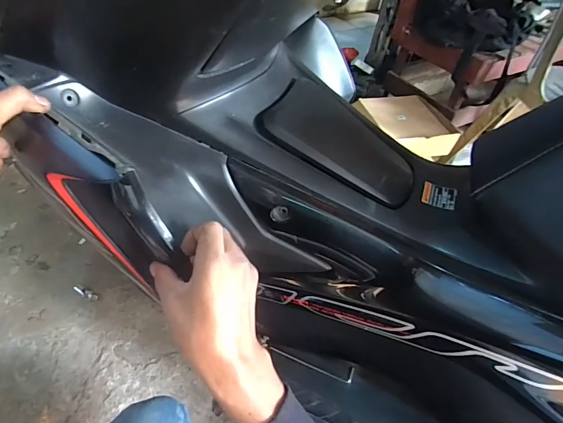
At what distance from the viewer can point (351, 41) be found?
1.903m

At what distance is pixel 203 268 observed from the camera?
27.8 centimetres

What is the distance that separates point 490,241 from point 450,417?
0.967 ft

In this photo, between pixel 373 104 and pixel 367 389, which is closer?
pixel 367 389

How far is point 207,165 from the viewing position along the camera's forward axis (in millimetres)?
384

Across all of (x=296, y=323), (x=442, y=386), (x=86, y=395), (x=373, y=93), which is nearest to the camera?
(x=442, y=386)

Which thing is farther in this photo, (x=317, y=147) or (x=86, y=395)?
(x=86, y=395)

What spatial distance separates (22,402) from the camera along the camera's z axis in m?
0.720

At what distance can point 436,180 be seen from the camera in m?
0.483

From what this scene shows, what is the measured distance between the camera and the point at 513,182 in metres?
0.368

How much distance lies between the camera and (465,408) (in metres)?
0.526

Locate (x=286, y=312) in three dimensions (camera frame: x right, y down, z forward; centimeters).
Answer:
(0.5, 18.2, 66.0)

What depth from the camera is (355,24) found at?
203.6 cm

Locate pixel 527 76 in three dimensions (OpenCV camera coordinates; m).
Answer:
(0.698, -0.393, 1.075)

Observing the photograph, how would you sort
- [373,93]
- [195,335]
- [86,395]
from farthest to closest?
1. [373,93]
2. [86,395]
3. [195,335]

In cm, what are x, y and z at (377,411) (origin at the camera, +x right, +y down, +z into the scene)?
(14.1, 30.1, 57.6)

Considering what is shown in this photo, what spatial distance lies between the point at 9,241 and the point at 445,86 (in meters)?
1.849

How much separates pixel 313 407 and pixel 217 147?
0.432m

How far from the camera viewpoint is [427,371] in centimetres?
56.2

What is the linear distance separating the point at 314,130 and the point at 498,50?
42.18 inches

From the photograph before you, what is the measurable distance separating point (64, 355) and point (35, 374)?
0.064 m

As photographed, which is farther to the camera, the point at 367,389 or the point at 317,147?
the point at 367,389

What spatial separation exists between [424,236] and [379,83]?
3.985ft
